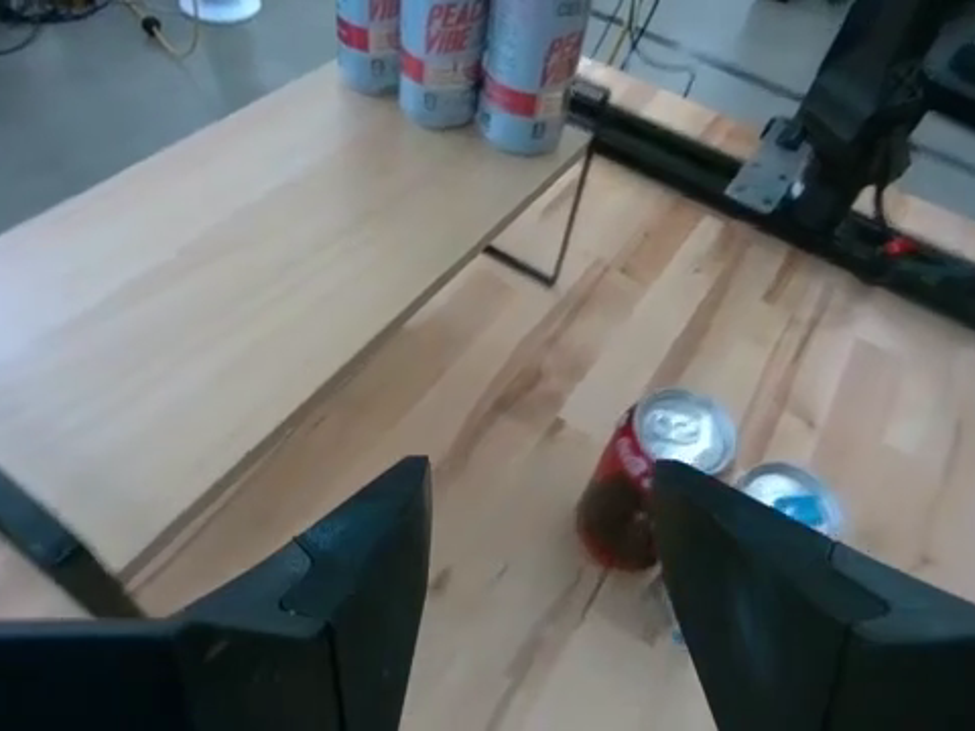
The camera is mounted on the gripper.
(1) To grab the silver can near column 783, row 486, should the gripper move toward the left or right side of the image?
Solution: right
(2) Which side of the photo, bottom or top, should a crop start from so that the tall white can near column 543, row 53 disappears before the red can near column 673, row 427?
Solution: top
(3) Is the list [the tall white can near column 543, row 53, the slim white can near column 380, row 47] already sorted by image x from largest to smallest, with x growing rightward?
Solution: yes
(4) If you crop this photo from the bottom edge upward, is the red can near column 673, row 427 the last of the two to be cut away, compared with the tall white can near column 543, row 53?
Solution: no
(5) If a robot asked for the item further left, in the camera's view, chose wrongly, which did it take, the tall white can near column 543, row 53 or the silver can near column 783, row 486?
Solution: the silver can
(6) Measuring how far the red can near column 673, row 427 is from the slim white can near column 380, row 47, with the tape's end hooked on the red can near column 673, row 427, which way does the tape run across the photo: right or left?
Solution: left
